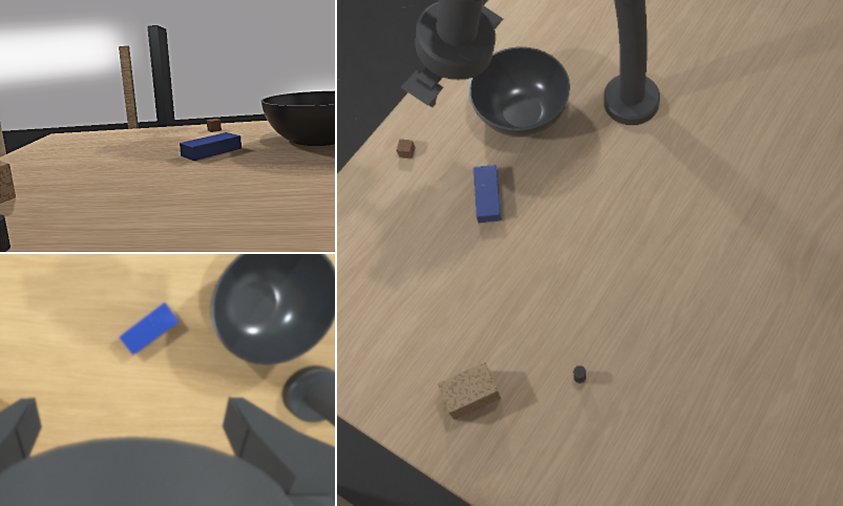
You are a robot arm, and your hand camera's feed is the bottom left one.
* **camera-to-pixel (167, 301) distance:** 39.1 centimeters.
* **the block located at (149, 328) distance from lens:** 38.2 centimeters.
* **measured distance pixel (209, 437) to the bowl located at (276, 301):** 24.3 centimeters.
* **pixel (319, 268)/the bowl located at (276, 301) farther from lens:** The bowl located at (276, 301).
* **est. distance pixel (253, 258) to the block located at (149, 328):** 16.8 centimeters.
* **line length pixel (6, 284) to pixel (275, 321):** 41.4 centimeters.
